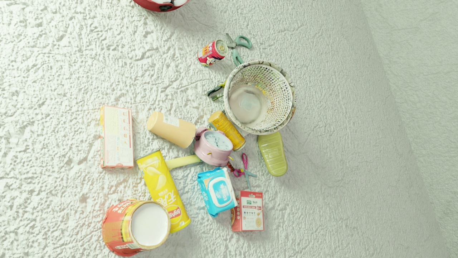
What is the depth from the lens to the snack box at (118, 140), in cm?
83.3
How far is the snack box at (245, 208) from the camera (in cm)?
108.6
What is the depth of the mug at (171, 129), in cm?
93.1
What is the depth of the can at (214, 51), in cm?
111.5
